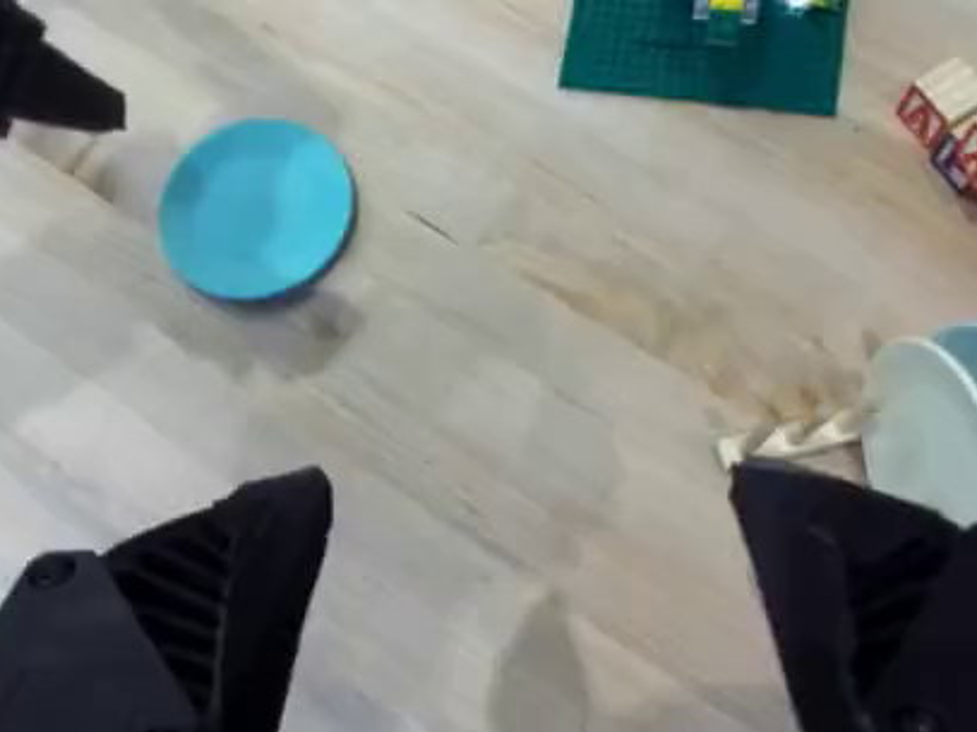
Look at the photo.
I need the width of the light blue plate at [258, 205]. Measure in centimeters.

11.5 centimeters.

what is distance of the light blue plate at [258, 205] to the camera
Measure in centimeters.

51.2 centimeters.

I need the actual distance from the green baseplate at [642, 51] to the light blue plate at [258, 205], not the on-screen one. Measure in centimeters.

24.2 centimeters.

